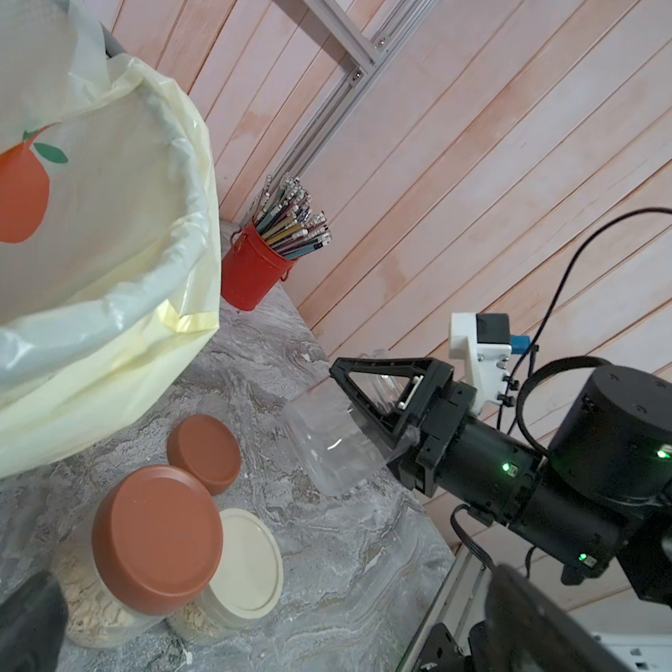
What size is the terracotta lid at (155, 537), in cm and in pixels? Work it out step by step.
Physical span ≈ 7.8 cm
Edge pixels: (114, 489), (201, 590)
Span in pixels = √((201 − 114)² + (590 − 489)²) = 133 px
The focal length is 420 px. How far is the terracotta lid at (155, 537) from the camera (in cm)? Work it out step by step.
Distance = focal length × physical span ÷ span in pixels = 420 × 7.8 ÷ 133 = 24.6 cm
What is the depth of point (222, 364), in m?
0.571
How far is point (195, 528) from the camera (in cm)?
27.4
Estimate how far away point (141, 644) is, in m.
0.318
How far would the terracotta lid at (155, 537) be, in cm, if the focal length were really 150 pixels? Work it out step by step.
Distance = focal length × physical span ÷ span in pixels = 150 × 7.8 ÷ 133 = 8.8 cm
